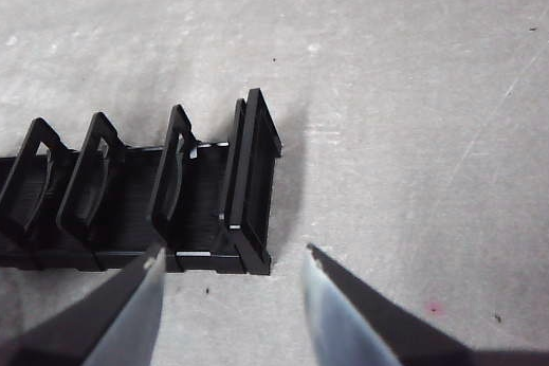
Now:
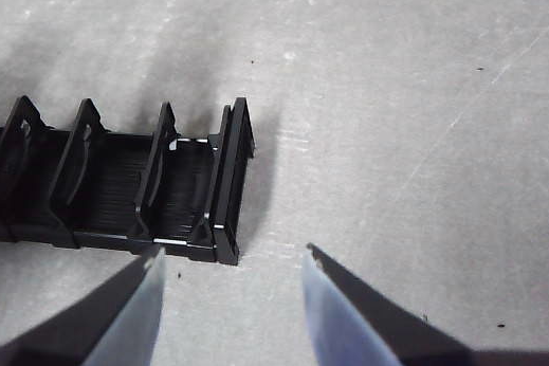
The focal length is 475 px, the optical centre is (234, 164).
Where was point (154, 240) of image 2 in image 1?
[177, 253]
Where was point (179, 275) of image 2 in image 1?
[207, 290]
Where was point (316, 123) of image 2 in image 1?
[348, 112]
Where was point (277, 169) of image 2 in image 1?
[308, 166]
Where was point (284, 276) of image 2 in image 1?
hidden
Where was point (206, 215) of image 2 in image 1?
[221, 216]
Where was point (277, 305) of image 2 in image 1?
hidden
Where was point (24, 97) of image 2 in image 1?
[40, 120]
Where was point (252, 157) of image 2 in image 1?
[279, 156]
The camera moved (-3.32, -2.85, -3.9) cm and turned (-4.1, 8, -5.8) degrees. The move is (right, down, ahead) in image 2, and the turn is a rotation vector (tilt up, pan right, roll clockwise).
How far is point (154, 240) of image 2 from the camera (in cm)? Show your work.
Same point in image 1: (177, 253)
Lens distortion: small
With the camera's turn undone = (177, 253) rotated by (4.1, -8, 5.8) degrees = (102, 211)
Shift in x = 102 - 154 = -52 px
Pixels from centre = 102 - 234 = -132 px
Depth = (focal length * move right - pixels from centre * move ahead) / shift = (475 * (-3.32) - (-132) * (-3.9)) / (-52) = (-1577 - 514.8) / (-52) = -2091.8 / (-52) = 40.2 cm
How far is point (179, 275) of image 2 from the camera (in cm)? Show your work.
Same point in image 1: (207, 290)
Lens distortion: small
With the camera's turn undone = (207, 290) rotated by (4.1, -8, 5.8) degrees = (130, 250)
Shift in x = 130 - 179 = -49 px
Pixels from centre = 130 - 234 = -104 px
Depth = (focal length * move right - pixels from centre * move ahead) / shift = (475 * (-3.32) - (-104) * (-3.9)) / (-49) = (-1577 - 405.6) / (-49) = -1982.6 / (-49) = 40.5 cm
